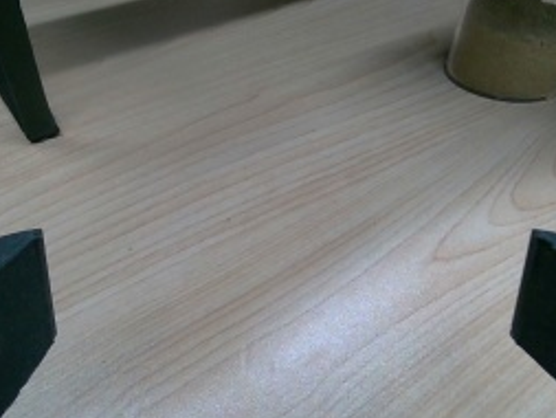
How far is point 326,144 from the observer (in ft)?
0.592

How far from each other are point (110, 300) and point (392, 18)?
22.3 cm

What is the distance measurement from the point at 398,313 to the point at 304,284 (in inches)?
1.00

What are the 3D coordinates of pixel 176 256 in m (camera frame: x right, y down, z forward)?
(-0.030, 0.014, 0.137)

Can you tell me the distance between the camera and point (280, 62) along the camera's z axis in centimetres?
22.9

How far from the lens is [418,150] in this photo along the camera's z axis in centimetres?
17.9

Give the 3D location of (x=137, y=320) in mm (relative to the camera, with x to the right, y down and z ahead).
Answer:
(-37, 29, 120)

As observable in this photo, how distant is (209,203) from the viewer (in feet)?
0.505

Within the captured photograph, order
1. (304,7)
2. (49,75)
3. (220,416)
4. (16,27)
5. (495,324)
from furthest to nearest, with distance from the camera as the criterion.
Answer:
(304,7)
(49,75)
(16,27)
(495,324)
(220,416)

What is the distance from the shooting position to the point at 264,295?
12.8 centimetres

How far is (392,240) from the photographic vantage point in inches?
5.72

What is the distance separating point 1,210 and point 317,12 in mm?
204

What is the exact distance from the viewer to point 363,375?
11.3cm

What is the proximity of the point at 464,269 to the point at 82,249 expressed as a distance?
0.110 meters

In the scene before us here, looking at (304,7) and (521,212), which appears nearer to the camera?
(521,212)

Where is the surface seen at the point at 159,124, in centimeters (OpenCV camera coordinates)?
(-4.7, -3.4, 18.7)

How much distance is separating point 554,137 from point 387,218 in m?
0.084

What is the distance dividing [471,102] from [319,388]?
14.7 cm

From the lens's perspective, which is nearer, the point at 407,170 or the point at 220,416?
the point at 220,416

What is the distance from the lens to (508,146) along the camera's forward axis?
0.603ft

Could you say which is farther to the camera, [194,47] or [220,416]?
[194,47]

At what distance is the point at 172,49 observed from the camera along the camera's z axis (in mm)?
237

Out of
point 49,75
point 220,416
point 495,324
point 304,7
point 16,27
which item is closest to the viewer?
point 220,416
